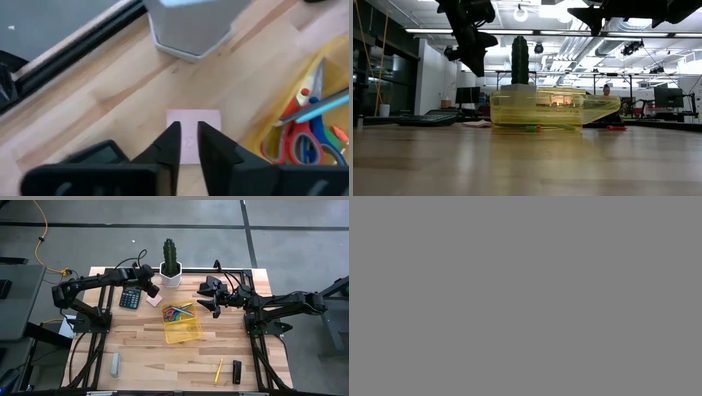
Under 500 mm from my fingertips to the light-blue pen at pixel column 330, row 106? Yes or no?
yes
